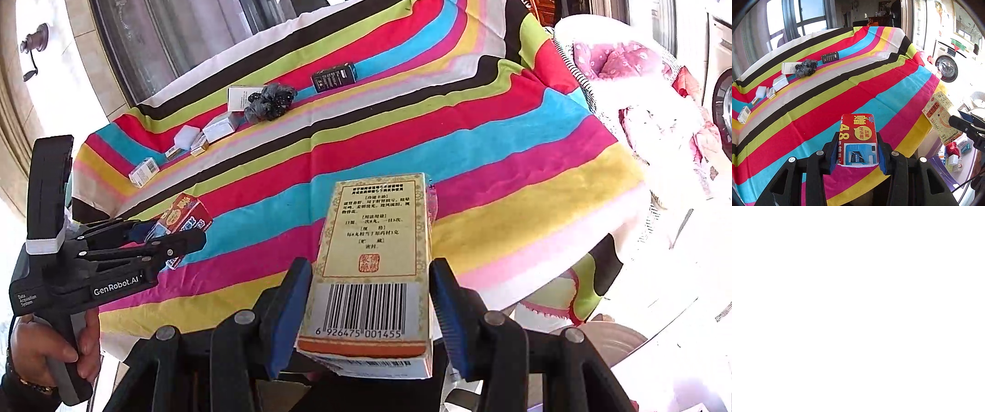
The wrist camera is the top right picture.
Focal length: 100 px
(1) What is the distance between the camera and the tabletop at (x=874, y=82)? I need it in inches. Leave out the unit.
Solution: 10.3
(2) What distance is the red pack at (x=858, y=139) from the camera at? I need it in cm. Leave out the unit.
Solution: 9.5
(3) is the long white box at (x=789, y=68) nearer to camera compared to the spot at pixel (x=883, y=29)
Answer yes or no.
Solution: Yes
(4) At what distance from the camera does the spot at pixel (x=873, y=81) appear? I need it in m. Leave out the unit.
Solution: 0.267
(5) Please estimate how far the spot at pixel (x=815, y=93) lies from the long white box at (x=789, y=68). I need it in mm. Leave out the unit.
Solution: 211
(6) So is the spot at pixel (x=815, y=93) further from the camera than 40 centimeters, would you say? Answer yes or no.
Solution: No
